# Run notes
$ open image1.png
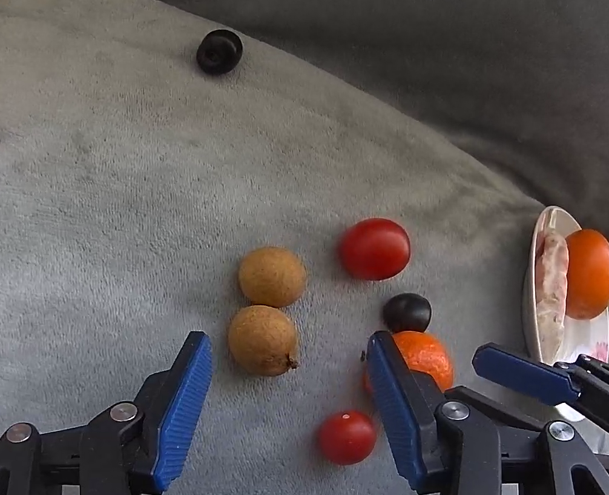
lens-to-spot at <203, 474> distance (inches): 5
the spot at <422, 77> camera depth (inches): 10
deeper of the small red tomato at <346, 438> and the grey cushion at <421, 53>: grey cushion
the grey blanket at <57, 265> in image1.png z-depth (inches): 5
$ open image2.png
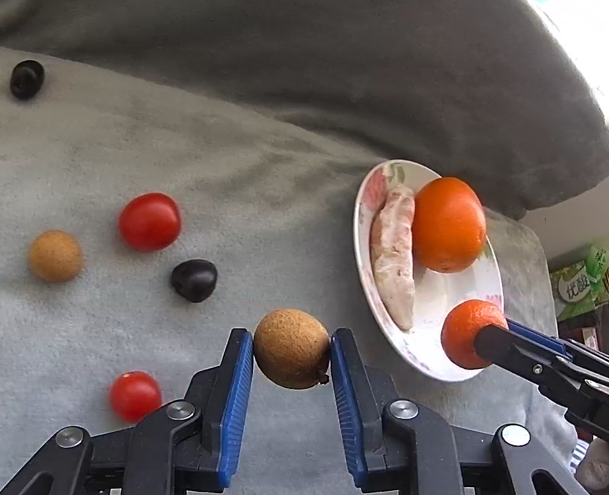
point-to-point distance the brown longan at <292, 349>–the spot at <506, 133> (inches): 13
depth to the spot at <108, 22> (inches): 8
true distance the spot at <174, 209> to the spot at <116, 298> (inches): 2
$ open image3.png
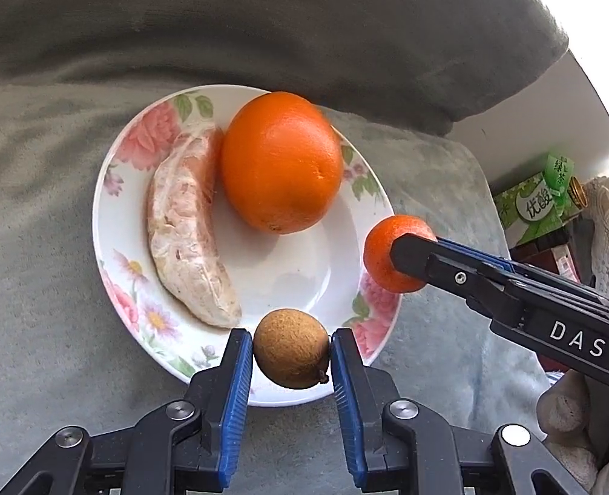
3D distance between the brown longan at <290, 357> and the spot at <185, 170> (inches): 4
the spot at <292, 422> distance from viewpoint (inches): 7
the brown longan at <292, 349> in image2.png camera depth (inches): 5
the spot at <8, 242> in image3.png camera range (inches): 5
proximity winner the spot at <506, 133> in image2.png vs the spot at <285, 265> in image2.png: spot at <285, 265> in image2.png
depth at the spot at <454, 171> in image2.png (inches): 15
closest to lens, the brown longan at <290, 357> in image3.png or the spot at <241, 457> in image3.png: brown longan at <290, 357> in image3.png
